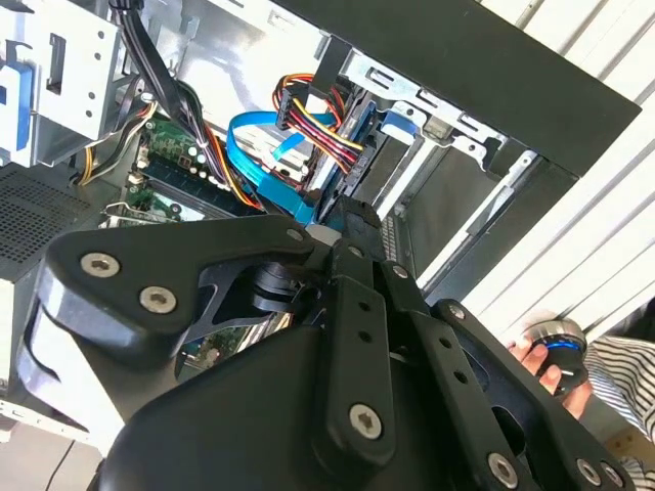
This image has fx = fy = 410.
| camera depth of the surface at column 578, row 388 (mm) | 451 |
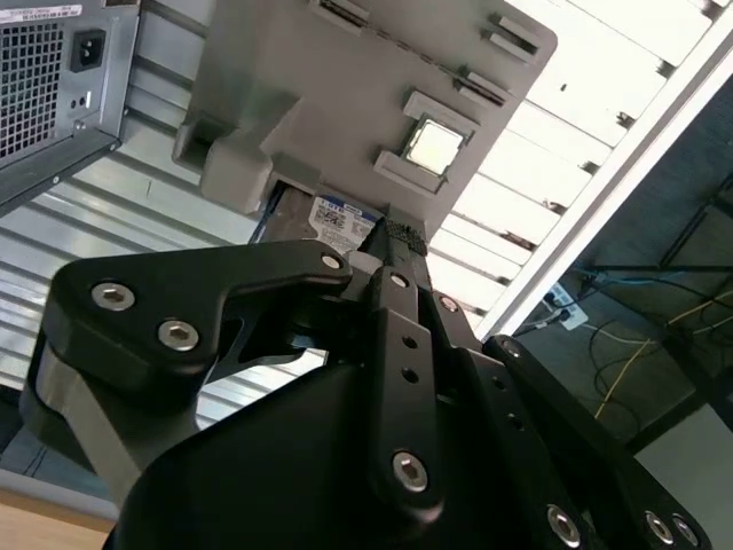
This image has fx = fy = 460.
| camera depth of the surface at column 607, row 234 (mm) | 1289 |
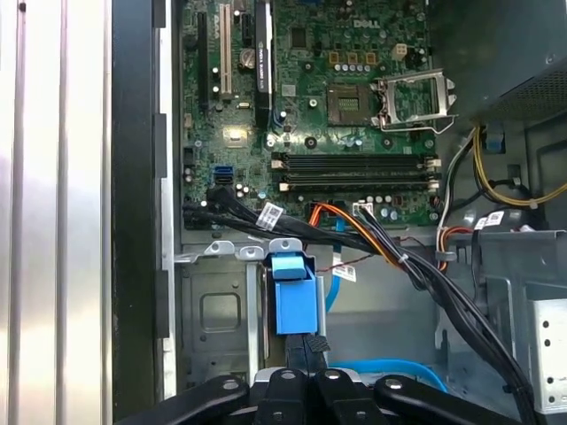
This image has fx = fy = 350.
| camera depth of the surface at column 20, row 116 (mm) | 328 |
